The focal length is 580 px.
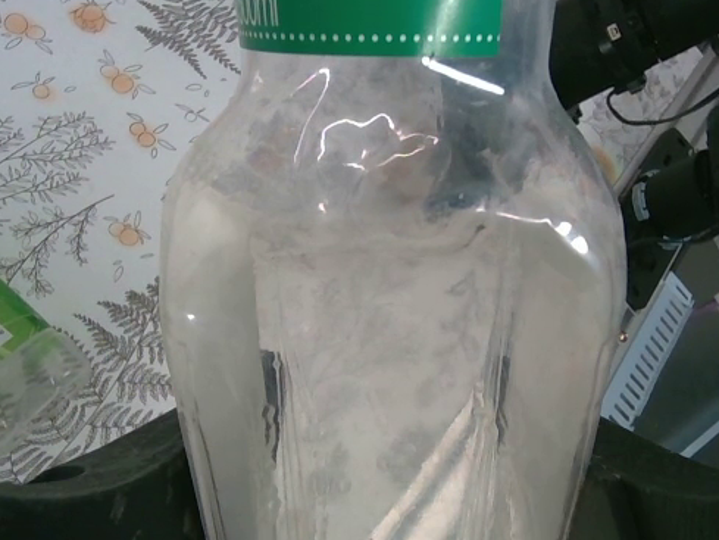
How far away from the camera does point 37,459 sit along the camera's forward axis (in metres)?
0.277

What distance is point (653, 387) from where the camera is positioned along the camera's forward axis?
0.454m

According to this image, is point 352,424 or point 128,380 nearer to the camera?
point 352,424

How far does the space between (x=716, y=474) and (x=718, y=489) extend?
0.040 feet

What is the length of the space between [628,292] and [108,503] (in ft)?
1.549

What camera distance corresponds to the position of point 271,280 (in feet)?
0.231

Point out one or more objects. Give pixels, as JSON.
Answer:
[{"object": "green-labelled bottle", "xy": [388, 309]}]

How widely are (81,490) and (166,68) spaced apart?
34.5 cm

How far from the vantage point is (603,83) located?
0.307 m

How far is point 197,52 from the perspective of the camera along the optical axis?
0.374 metres

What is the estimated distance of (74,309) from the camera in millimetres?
303

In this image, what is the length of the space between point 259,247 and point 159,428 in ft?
0.146

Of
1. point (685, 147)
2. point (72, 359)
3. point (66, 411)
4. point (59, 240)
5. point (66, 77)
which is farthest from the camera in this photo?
point (685, 147)

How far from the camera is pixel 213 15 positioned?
1.271ft

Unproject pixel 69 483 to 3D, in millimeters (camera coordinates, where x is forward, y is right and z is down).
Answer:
(68, -34, 25)

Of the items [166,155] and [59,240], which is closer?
[59,240]

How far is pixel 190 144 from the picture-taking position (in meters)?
0.353

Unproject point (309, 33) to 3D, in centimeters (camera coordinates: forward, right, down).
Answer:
(6.3, -0.5, -2.5)
